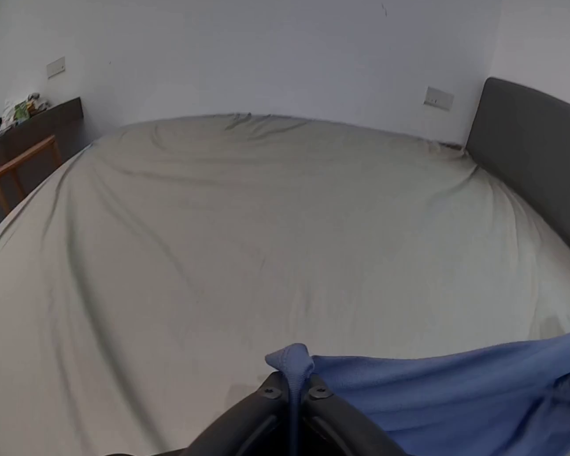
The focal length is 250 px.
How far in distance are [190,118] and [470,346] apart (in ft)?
4.600

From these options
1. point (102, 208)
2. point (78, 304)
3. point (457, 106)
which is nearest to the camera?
point (78, 304)

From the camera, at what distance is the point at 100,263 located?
0.359 m

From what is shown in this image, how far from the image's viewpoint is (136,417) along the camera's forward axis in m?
0.182

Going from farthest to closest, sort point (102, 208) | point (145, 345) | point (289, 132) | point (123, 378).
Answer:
point (289, 132) → point (102, 208) → point (145, 345) → point (123, 378)

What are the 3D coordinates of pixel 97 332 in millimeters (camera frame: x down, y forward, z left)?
(130, 257, 258)

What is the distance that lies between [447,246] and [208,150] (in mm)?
730

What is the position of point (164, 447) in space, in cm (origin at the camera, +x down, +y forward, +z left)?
(21.0, 16.3, 12.5)

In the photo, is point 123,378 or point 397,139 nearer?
point 123,378

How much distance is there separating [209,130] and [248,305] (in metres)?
0.891

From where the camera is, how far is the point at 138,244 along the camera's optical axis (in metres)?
0.403

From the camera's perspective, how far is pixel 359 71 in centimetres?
107.0

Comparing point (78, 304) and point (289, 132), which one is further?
point (289, 132)

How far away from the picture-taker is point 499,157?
36.03 inches

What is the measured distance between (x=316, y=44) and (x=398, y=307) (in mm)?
1208

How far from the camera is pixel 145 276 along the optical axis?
346mm

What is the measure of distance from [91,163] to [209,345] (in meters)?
0.879

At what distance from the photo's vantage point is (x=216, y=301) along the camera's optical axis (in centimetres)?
32.0

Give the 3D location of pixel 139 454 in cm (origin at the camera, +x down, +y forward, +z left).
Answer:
(21.5, 15.0, 15.2)

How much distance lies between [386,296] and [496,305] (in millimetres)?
230

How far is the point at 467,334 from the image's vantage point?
28.4cm

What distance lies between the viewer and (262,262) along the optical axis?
15.14 inches

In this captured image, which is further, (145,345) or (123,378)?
(145,345)
